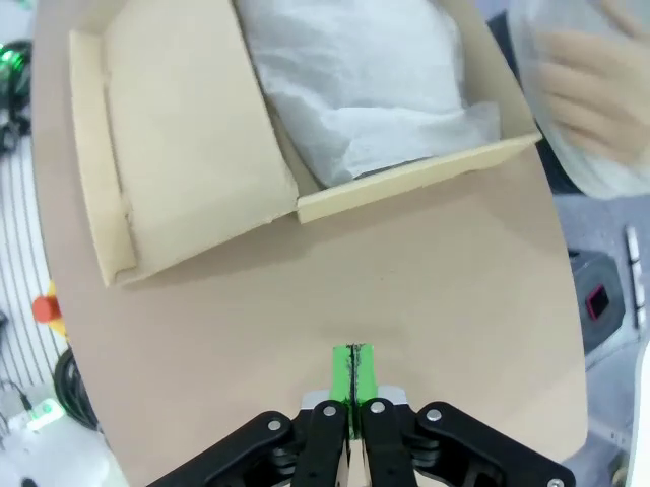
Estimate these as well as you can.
The camera sees pixel (534, 345) at a depth of 371 mm.
The camera sees pixel (121, 145) at a depth of 353 mm.
The camera sees pixel (446, 115) at a depth of 292 mm.
The camera sees pixel (237, 406) at a depth of 359 mm.
The camera sees pixel (437, 334) at a depth of 367 mm.
The camera sees pixel (194, 230) at a depth of 292 mm.
The distance separating pixel (121, 145) and pixel (237, 406) is roughly 310 mm.
Pixel (194, 230) lies at a distance from pixel (437, 334) of about 259 mm.
